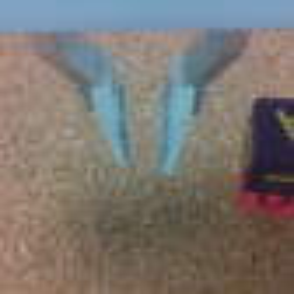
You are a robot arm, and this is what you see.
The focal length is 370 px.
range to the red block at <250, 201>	21.3 centimetres.
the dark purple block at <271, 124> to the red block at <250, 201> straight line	5.8 centimetres.
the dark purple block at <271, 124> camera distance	17.3 centimetres.
